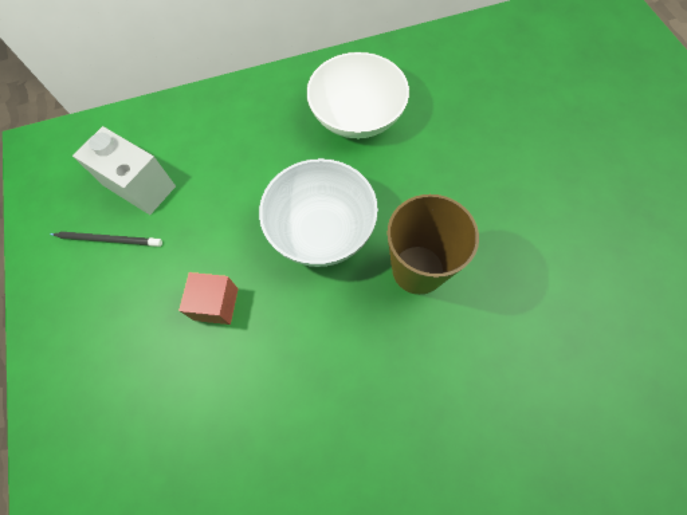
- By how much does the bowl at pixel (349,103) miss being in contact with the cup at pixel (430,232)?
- 139mm
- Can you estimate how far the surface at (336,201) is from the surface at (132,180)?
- 240mm
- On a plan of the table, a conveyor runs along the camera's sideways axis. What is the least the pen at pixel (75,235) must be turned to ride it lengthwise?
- 5°
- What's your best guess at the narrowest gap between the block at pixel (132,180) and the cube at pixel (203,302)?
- 124mm
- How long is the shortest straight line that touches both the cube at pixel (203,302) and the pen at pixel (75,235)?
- 76mm
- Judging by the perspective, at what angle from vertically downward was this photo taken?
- 22°
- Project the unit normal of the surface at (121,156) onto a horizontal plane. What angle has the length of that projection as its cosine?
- 89°
